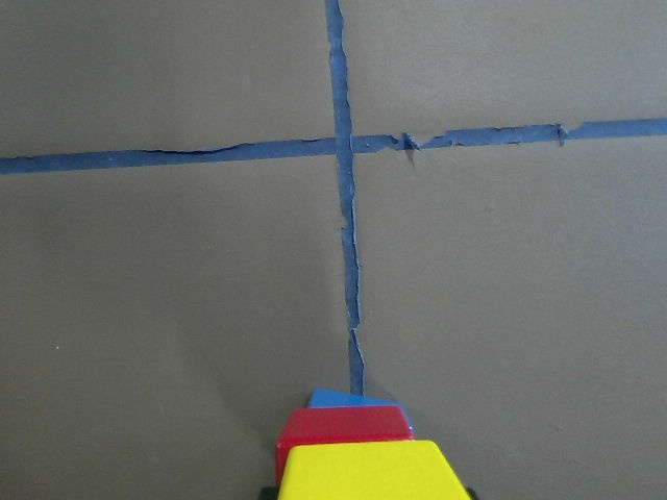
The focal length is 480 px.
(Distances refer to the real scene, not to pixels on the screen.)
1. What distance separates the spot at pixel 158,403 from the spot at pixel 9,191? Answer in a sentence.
The spot at pixel 158,403 and the spot at pixel 9,191 sit about 0.148 m from each other.
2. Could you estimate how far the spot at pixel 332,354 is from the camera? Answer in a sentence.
Seen from the camera, the spot at pixel 332,354 lies at a depth of 0.269 m.
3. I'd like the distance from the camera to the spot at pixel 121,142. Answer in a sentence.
The depth of the spot at pixel 121,142 is 0.278 m.
